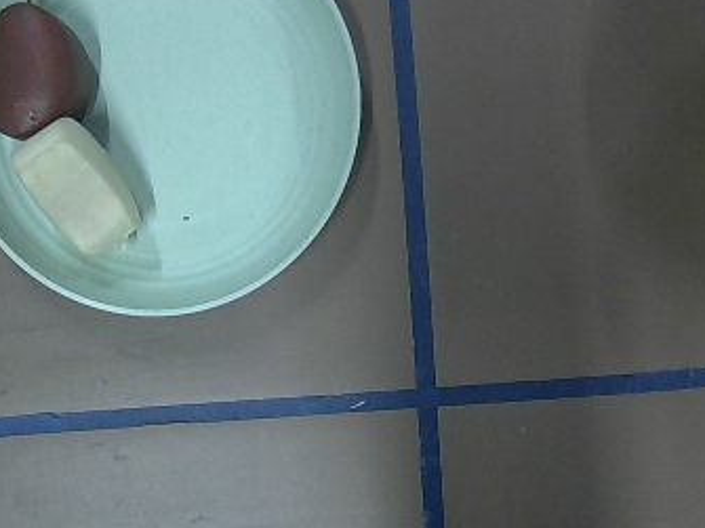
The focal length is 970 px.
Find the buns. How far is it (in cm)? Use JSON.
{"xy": [78, 186], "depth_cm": 45.2}
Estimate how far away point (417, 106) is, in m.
0.483
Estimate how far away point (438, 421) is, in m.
0.492
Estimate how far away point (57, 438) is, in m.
0.505
